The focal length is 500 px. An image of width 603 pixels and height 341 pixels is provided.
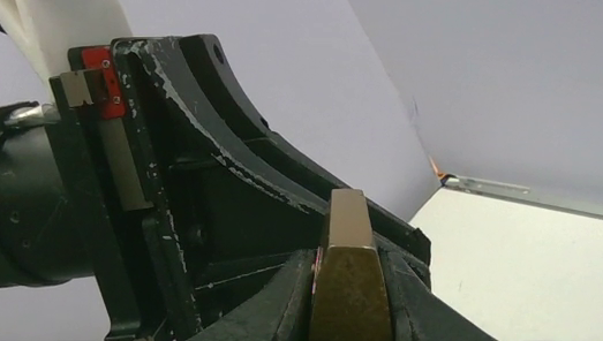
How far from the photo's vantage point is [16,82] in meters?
0.64

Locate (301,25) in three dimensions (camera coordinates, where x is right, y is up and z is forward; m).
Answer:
(0.003, 0.230, 0.821)

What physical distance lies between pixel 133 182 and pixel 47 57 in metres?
0.04

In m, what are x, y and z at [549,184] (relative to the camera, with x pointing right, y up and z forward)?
(0.417, -0.023, 0.800)

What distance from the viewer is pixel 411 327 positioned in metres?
0.09

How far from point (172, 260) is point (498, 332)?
0.61 metres

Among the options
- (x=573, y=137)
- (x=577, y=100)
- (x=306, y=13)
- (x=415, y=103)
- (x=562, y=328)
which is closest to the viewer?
(x=562, y=328)

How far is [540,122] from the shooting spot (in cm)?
72.5

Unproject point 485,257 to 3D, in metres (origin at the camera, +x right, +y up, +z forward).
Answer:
(0.293, -0.138, 0.762)

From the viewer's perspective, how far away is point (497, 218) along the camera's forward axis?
2.680 feet

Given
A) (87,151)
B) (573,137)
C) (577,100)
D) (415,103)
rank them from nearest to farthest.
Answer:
(87,151)
(577,100)
(573,137)
(415,103)

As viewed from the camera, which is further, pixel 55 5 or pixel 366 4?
pixel 366 4

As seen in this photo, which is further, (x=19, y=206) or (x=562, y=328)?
(x=562, y=328)

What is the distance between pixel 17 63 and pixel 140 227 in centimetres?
58.5

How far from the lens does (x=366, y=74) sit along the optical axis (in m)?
0.90

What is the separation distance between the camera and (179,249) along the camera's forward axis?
147 mm

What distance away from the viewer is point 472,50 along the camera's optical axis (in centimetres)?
73.0

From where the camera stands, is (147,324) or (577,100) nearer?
(147,324)

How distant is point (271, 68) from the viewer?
2.628 ft

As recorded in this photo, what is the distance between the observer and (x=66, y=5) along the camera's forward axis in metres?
0.15

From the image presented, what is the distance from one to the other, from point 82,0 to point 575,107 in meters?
0.67

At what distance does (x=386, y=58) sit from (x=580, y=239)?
0.44 metres

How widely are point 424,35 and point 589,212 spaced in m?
0.38
